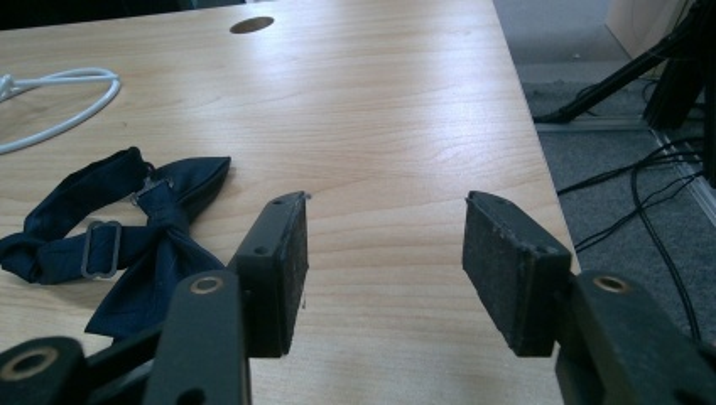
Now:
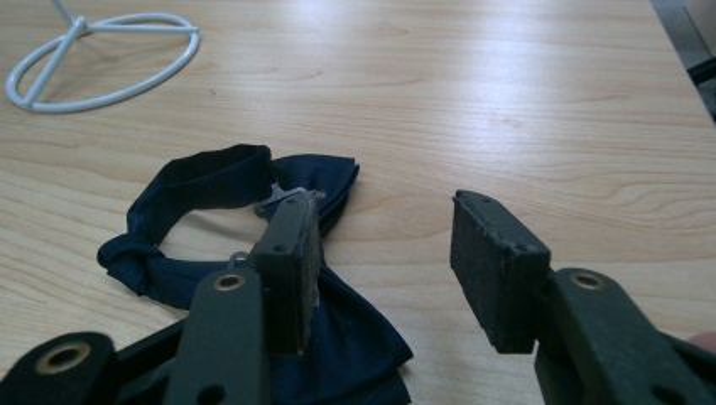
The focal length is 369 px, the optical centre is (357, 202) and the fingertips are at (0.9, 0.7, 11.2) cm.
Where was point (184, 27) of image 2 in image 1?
[106, 76]
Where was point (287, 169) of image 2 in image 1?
[168, 169]
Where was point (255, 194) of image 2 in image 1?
[131, 188]
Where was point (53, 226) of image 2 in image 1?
out of view
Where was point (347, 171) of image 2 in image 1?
[215, 165]
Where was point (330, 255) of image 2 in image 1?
[196, 230]
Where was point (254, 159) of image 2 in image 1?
[124, 158]
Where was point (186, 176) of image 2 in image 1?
[74, 181]
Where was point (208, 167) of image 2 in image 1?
[89, 171]
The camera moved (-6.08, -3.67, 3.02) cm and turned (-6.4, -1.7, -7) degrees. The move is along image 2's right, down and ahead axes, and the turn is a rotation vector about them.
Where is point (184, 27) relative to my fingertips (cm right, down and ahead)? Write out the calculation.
Same point in image 1: (106, 76)
Lens distortion: small
With the camera's turn undone = (106, 76) rotated by (6.4, 1.7, 7) degrees = (130, 0)
Disparity in x = 130 - 184 = -54 px
Pixels from centre = 130 - 357 = -227 px
Depth = (focal length * move right - pixels from centre * move ahead) / disparity = (369 * (-6.08) - (-227) * 3.02) / (-54) = (-2243.52 - (-685.54)) / (-54) = -1557.98 / (-54) = 28.9 cm
Right of the camera: about -13.7 cm
Down from the camera: about -13.8 cm
Offset = (right, down, depth) - fingertips = (-13.7, -13.8, 28.9) - (0.9, 0.7, 11.2) = (-14.6, -14.5, 17.7) cm
Between the fingers? no
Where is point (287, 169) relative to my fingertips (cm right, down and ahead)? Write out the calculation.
Same point in image 1: (168, 169)
Lens distortion: small
With the camera's turn undone = (168, 169) rotated by (6.4, 1.7, 7) degrees = (186, 105)
Disparity in x = 186 - 287 = -101 px
Pixels from centre = 186 - 357 = -171 px
Depth = (focal length * move right - pixels from centre * move ahead) / disparity = (369 * (-6.08) - (-171) * 3.02) / (-101) = (-2243.52 - (-516.42)) / (-101) = -1727.1 / (-101) = 17.1 cm
Right of the camera = (x - centre x) * depth / focal length = (287 - 357) * 17.1 / 369 = -3.2 cm
Down from the camera = (y - centre y) * depth / focal length = (169 - 202) * 17.1 / 369 = -1.5 cm
Offset = (right, down, depth) - fingertips = (-3.2, -1.5, 17.1) - (0.9, 0.7, 11.2) = (-4.1, -2.2, 5.9) cm
Between the fingers? no
